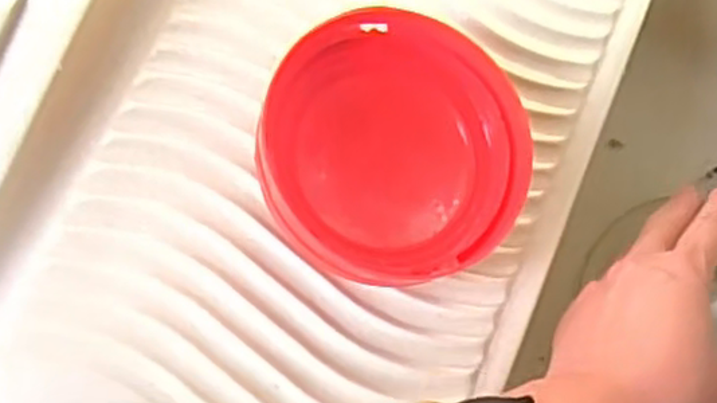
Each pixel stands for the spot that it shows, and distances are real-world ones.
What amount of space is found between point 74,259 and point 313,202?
9.9cm

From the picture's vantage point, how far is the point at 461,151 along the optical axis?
389mm

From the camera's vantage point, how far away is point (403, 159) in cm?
38.4

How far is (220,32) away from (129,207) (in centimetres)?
8.4

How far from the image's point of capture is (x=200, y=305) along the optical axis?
1.212ft

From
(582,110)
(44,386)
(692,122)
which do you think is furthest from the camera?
(692,122)

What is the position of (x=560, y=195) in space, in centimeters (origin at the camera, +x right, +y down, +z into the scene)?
(9.3, -0.3, 41.4)

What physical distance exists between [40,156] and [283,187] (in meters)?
0.097

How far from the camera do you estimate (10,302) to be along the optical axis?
357mm

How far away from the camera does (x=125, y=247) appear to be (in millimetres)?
369

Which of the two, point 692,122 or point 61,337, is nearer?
point 61,337

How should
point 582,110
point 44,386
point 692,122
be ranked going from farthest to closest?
point 692,122, point 582,110, point 44,386

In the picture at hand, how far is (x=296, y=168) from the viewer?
368mm

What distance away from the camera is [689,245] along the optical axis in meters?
0.400

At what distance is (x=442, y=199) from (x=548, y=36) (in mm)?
102

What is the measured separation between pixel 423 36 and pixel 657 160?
28.9cm

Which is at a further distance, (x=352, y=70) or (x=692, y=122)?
(x=692, y=122)

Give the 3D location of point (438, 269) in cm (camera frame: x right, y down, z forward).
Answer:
(3.2, 2.7, 36.4)

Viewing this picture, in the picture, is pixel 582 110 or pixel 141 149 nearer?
pixel 141 149

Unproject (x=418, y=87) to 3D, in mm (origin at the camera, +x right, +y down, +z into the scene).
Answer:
(26, -49, 388)

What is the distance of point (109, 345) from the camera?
0.362 meters

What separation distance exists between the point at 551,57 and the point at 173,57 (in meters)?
0.173

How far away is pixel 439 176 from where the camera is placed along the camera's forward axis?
1.266 feet
